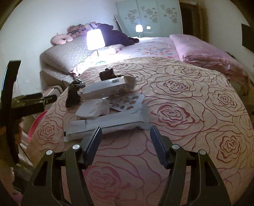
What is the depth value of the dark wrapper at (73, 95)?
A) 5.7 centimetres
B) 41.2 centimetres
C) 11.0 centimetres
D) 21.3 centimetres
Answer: D
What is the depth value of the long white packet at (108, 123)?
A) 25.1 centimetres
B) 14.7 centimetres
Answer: B
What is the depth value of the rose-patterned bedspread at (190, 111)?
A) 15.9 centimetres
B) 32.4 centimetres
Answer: A
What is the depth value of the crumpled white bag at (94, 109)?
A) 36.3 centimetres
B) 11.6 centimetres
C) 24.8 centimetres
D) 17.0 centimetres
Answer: D
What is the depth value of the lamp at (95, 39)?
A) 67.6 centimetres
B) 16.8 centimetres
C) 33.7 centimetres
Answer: A
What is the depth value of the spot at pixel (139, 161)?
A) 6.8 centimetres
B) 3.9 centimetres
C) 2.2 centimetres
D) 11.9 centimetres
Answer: D
